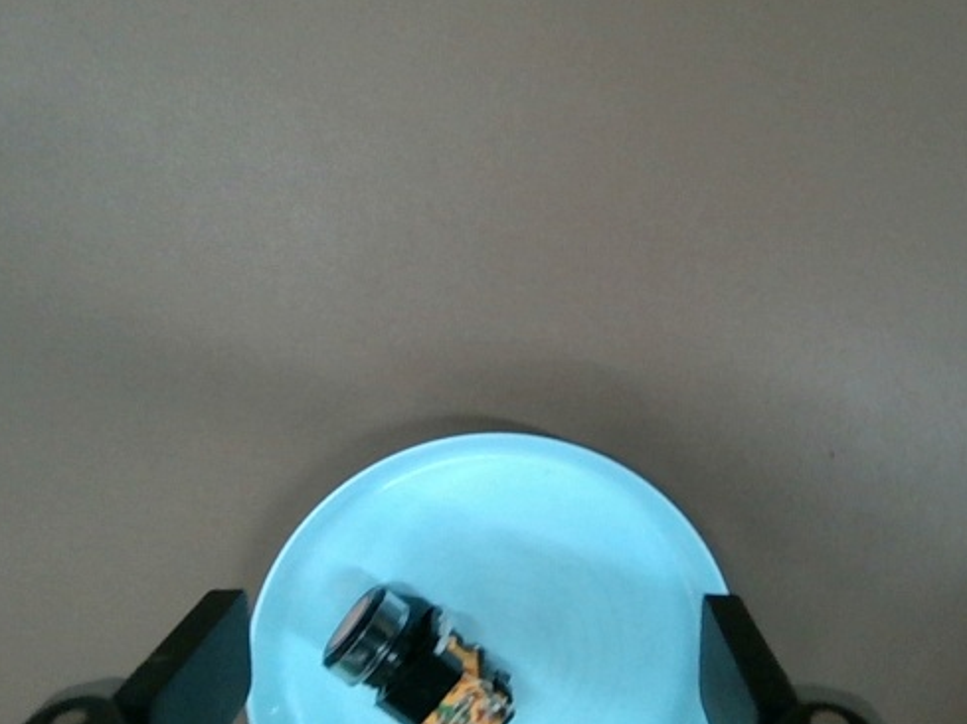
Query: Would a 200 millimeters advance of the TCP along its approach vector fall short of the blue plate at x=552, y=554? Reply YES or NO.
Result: NO
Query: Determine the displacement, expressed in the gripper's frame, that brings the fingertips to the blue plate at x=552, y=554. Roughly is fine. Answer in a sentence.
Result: It's 2 centimeters to the right, 3 centimeters down and 13 centimeters forward.
